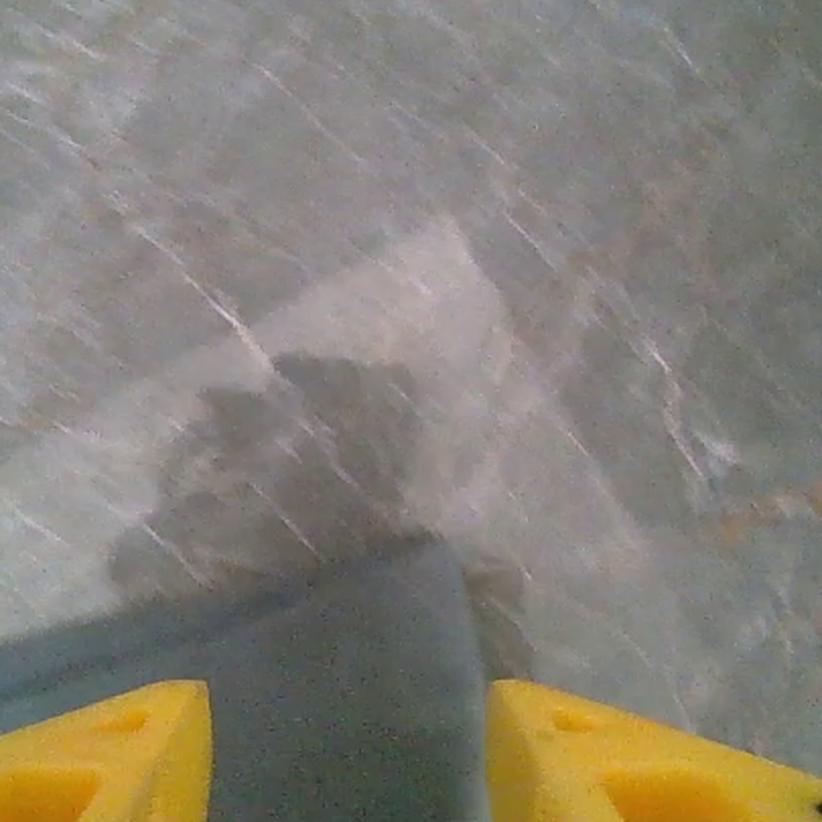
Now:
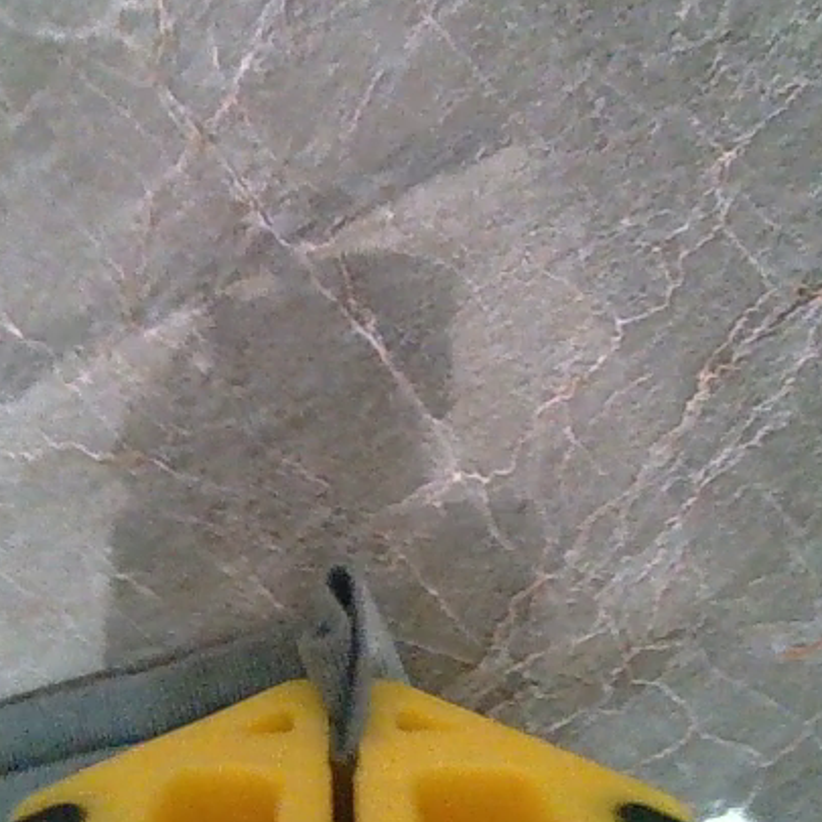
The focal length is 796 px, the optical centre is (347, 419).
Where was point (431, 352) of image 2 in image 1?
[279, 326]
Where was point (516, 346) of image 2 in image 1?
[348, 318]
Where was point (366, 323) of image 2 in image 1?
[226, 305]
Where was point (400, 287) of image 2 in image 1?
[252, 275]
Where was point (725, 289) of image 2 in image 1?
[514, 266]
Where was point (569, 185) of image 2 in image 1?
[382, 191]
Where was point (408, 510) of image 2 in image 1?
[268, 457]
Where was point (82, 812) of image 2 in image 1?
on the gripper
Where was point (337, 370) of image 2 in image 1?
[204, 344]
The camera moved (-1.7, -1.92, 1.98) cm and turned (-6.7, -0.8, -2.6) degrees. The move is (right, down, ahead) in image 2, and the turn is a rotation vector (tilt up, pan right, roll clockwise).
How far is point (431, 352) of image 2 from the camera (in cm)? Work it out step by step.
In image 1: (279, 326)
Lens distortion: small
Corrected for the turn = (279, 326) rotated by (6.7, 0.8, 2.6) degrees = (295, 227)
Parallax in x = 295 - 431 = -136 px
Pixels from centre = 295 - 347 = -52 px
Depth = (focal length * move right - pixels from centre * move ahead) / parallax = (796 * (-1.7) - (-52) * 1.98) / (-136) = (-1353.2 - (-102.96)) / (-136) = -1250.24 / (-136) = 9.2 cm
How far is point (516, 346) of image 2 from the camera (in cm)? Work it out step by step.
In image 1: (348, 318)
Lens distortion: small
Corrected for the turn = (348, 318) rotated by (6.7, 0.8, 2.6) degrees = (366, 222)
Parallax in x = 366 - 516 = -150 px
Pixels from centre = 366 - 347 = 19 px
Depth = (focal length * move right - pixels from centre * move ahead) / parallax = (796 * (-1.7) - 19 * 1.98) / (-150) = (-1353.2 - 37.62) / (-150) = -1390.82 / (-150) = 9.3 cm
